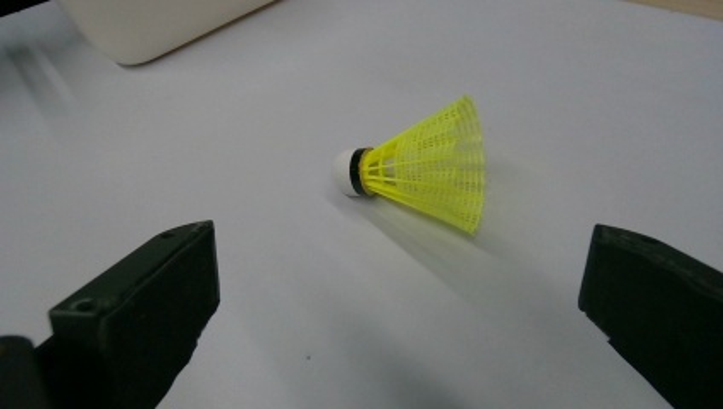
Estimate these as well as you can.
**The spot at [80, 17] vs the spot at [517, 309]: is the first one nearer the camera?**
No

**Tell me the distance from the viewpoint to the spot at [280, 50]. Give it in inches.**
It's about 13.1 inches away.

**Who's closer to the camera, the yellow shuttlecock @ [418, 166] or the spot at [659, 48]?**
Looks like the yellow shuttlecock @ [418, 166].

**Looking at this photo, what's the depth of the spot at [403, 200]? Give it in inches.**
Roughly 7.3 inches from the viewpoint.

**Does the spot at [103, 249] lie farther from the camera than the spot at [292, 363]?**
Yes

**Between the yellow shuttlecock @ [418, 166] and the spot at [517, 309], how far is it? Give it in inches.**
approx 3.0 inches

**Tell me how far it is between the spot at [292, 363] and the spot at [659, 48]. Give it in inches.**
12.4 inches

